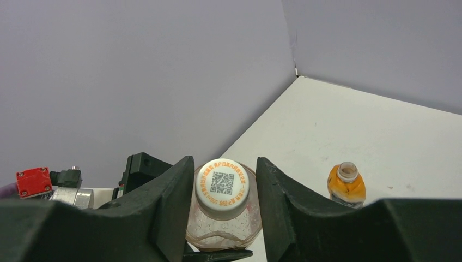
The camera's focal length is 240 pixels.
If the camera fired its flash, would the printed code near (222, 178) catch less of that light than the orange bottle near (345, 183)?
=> No.
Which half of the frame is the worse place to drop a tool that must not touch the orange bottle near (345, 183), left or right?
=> Right.
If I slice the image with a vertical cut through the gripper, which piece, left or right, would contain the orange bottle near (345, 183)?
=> Right.
